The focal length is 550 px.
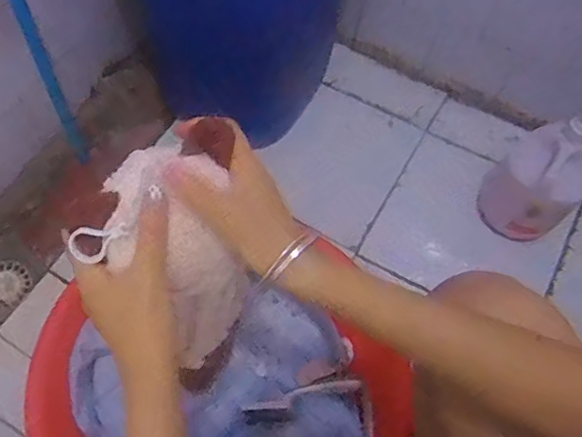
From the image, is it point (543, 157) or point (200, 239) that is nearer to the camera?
point (200, 239)

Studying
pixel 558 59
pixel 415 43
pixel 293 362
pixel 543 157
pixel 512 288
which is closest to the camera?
pixel 512 288

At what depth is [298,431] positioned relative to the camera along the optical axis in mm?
756

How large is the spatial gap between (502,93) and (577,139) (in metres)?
0.283

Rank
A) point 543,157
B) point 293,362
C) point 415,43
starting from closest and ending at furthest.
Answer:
point 293,362, point 543,157, point 415,43

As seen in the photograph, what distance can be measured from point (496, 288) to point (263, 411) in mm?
438

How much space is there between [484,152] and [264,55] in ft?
1.544

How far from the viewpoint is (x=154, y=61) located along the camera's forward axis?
1081 mm

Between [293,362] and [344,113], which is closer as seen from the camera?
[293,362]

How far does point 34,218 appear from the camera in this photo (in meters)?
1.014

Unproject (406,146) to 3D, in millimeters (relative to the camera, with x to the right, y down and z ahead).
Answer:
(222, -139, 1096)

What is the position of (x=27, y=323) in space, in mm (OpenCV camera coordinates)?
(-450, 178, 895)

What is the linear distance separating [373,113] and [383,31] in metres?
0.172

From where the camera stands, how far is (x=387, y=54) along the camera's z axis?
1191 mm

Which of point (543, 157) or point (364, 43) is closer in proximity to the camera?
point (543, 157)

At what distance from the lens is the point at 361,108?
1.109 meters

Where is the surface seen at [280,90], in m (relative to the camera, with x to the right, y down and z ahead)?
(-0.023, -0.247, 1.070)

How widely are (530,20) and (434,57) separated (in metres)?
0.200

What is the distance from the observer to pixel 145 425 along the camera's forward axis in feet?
1.053

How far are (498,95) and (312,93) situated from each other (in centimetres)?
38.8

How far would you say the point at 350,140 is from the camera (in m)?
1.080

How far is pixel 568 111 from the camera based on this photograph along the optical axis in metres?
1.112

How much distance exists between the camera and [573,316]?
1026 millimetres
